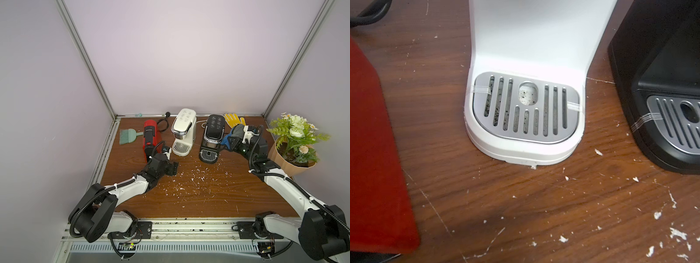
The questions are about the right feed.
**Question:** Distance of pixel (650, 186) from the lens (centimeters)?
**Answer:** 20

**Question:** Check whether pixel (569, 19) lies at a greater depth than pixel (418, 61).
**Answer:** No

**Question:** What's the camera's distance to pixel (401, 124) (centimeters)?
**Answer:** 20

